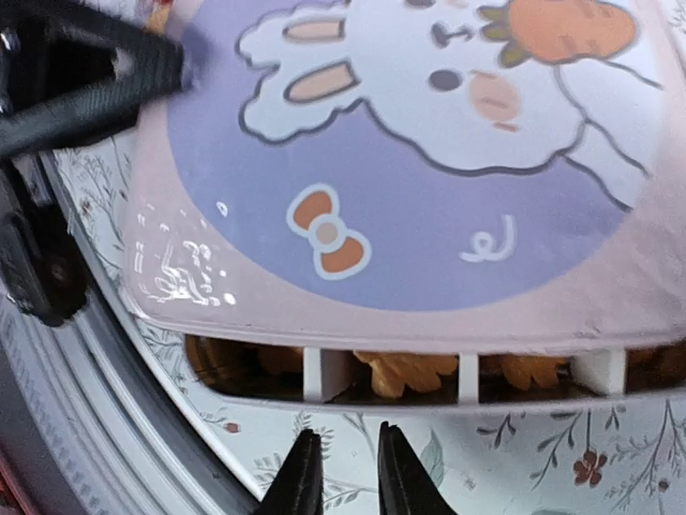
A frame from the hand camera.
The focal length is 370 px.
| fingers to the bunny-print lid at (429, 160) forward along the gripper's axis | 1 inch |
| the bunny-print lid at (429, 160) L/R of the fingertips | right |
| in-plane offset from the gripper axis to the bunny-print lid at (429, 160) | 0.020 m to the right, 0.071 m up |
